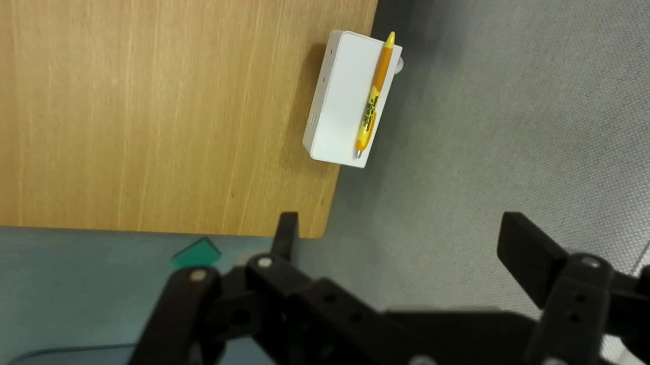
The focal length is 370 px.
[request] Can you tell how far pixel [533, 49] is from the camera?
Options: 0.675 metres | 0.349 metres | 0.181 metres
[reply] 0.349 metres
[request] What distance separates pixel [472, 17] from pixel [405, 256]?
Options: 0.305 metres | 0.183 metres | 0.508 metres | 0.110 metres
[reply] 0.305 metres
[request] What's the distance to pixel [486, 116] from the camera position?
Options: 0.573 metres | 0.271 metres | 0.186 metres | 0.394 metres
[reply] 0.394 metres
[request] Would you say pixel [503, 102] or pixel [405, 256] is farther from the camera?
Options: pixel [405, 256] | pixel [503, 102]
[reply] pixel [405, 256]
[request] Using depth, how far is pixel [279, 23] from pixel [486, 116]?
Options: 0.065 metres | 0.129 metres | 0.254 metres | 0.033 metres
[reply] 0.254 metres
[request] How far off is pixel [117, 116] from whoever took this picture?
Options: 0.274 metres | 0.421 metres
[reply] 0.421 metres
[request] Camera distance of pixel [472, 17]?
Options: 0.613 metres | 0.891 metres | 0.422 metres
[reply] 0.422 metres
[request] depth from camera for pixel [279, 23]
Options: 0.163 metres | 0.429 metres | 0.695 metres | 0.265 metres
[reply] 0.429 metres
